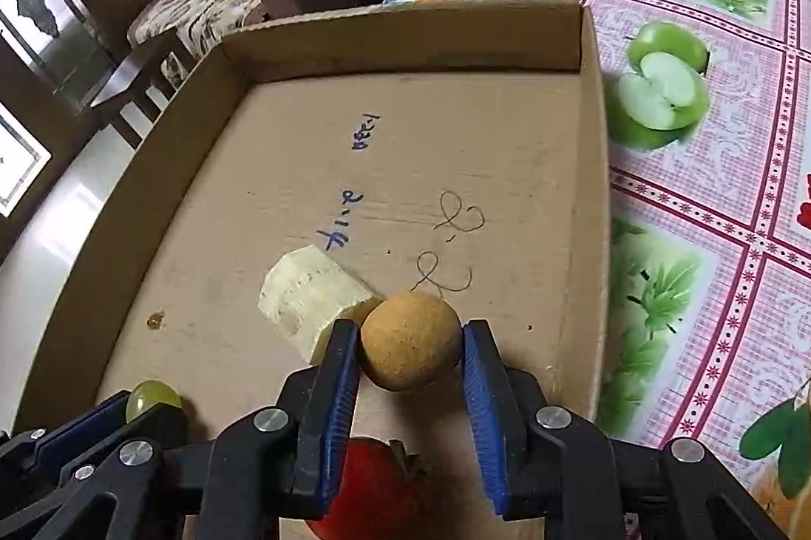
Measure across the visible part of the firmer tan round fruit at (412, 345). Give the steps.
True size ≈ 2.5 cm
Edges: (403, 292), (419, 386)
Size in the image = √((419 − 403)² + (386 − 292)²) = 95 px
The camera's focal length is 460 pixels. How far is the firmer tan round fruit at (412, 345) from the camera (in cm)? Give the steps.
Distance from the camera = focal length × true size ÷ size in the image = 460 × 2.5 ÷ 95 = 12.1 cm
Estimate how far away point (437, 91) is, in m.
0.208
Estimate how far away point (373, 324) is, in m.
0.115
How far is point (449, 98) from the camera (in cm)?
20.3
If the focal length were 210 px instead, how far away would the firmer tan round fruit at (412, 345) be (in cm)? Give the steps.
Distance from the camera = focal length × true size ÷ size in the image = 210 × 2.5 ÷ 95 = 5.5 cm
